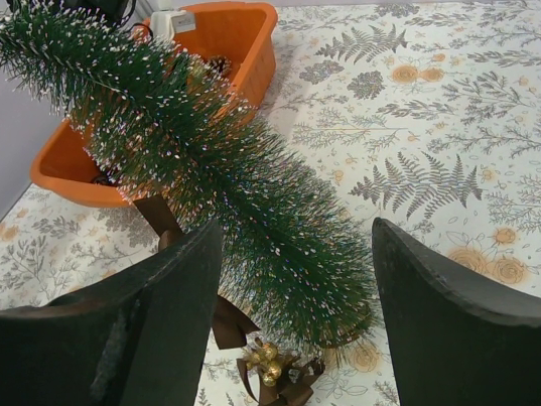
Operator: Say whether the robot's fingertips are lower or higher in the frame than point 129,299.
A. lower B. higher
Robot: B. higher
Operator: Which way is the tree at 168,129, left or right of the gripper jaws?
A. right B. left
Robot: B. left
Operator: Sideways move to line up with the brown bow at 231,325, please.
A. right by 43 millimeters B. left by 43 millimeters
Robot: B. left by 43 millimeters
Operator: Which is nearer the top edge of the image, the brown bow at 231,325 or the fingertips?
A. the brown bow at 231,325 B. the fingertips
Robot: B. the fingertips
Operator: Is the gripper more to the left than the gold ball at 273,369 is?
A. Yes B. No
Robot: B. No
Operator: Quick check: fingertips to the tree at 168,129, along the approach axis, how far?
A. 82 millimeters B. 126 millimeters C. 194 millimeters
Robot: A. 82 millimeters
